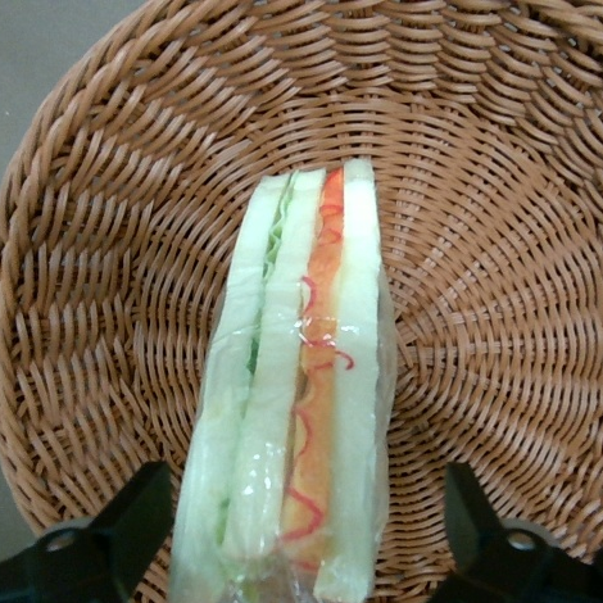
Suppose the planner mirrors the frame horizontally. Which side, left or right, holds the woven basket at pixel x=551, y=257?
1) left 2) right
1
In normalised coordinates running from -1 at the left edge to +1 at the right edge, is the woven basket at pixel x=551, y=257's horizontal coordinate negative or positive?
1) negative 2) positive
2
